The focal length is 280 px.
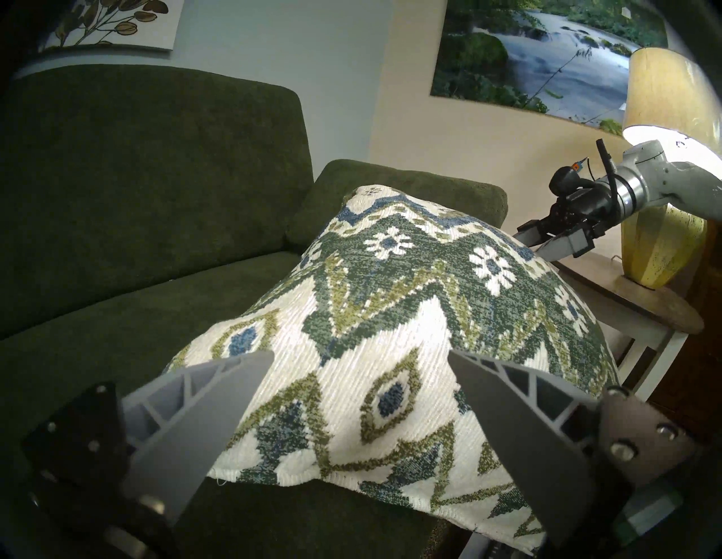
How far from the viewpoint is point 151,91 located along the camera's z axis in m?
0.421

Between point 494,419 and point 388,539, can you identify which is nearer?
point 494,419

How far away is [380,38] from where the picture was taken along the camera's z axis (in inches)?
53.83

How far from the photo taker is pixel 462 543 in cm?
54.3

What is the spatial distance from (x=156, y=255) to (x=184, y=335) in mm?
215

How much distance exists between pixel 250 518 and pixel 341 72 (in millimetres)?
1639

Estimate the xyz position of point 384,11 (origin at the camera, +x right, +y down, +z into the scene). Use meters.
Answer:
(0.134, -1.523, 1.286)

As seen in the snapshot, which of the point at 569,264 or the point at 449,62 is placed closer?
the point at 569,264

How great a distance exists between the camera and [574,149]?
1109 mm

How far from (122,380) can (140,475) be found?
0.316 m

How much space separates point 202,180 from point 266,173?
163 millimetres

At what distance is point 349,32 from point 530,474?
1.706 metres

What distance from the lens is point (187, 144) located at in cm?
48.5

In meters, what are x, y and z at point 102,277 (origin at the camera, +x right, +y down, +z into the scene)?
(-0.430, -0.006, 0.390)

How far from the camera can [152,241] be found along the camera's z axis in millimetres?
454

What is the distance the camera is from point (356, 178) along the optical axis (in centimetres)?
65.3

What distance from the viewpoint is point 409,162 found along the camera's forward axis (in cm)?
158.4

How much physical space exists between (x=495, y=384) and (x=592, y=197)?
0.412 m

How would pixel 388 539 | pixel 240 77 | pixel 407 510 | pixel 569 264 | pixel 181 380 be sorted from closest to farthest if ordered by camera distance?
1. pixel 181 380
2. pixel 388 539
3. pixel 407 510
4. pixel 569 264
5. pixel 240 77

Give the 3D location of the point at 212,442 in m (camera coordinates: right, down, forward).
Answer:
(-0.043, 0.047, 0.072)

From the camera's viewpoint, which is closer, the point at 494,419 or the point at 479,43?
the point at 494,419

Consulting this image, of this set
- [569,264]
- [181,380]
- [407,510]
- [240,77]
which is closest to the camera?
[181,380]

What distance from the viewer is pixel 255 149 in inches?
24.11
